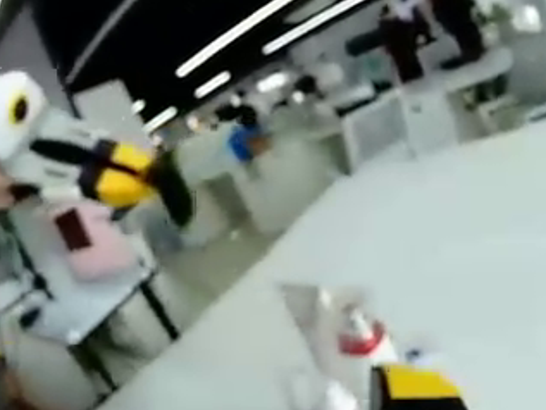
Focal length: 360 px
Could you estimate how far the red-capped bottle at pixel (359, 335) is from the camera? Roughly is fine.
Close to 301 millimetres.
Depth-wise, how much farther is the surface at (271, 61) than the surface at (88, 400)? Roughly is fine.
Close to 3881 millimetres.
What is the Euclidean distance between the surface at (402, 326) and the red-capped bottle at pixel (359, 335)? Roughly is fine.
They're about 208 millimetres apart.
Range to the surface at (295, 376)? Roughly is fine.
Around 308 millimetres.
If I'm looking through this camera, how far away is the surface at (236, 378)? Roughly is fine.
That's 519 millimetres.
